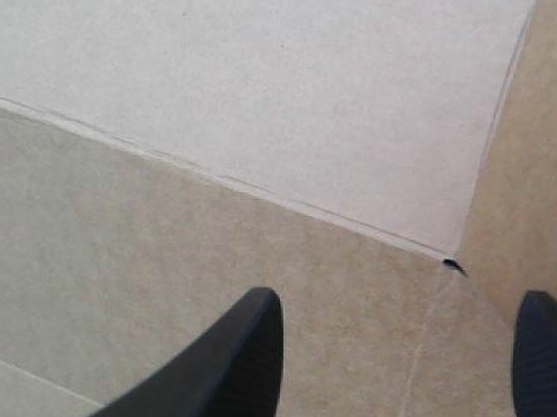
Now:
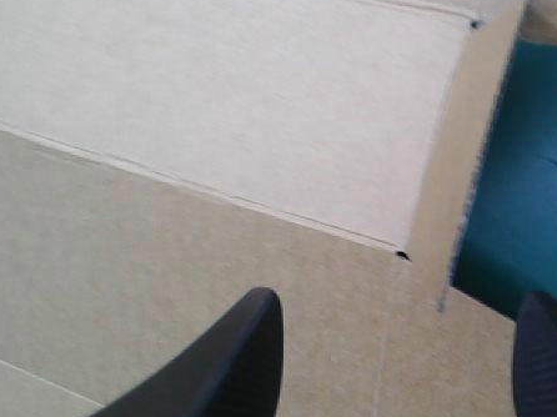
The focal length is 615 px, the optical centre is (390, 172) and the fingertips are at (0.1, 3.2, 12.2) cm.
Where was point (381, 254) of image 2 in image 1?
[423, 260]
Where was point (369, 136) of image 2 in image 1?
[406, 108]
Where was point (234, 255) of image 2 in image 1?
[226, 246]
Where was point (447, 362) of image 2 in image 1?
[496, 384]
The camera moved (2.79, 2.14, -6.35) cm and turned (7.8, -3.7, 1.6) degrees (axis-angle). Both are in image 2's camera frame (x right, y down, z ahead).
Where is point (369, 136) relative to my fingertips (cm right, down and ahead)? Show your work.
Same point in image 1: (406, 108)
Lens distortion: small
Corrected for the turn = (406, 108) rotated by (-7.8, 3.7, -1.6) degrees = (445, 191)
Disparity in x = 445 - 369 = 76 px
Pixels from centre = 445 - 390 = 55 px
Depth = (focal length · move right - pixels from centre · move ahead) / disparity = (615 · 2.79 - 55 · (-6.35)) / 76 = (1715.85 - (-349.25)) / 76 = 2065.1 / 76 = 27.2 cm
Right of the camera = (x - centre x) · depth / focal length = (369 - 390) · 27.2 / 615 = -0.9 cm
Down from the camera = (y - centre y) · depth / focal length = (136 - 172) · 27.2 / 615 = -1.6 cm
From the fingertips = (right, down, depth) - fingertips = (-0.9, -1.6, 27.2) - (0.1, 3.2, 12.2) = (-1.0, -4.8, 15.0) cm
Is that point where the fingertips would close? no
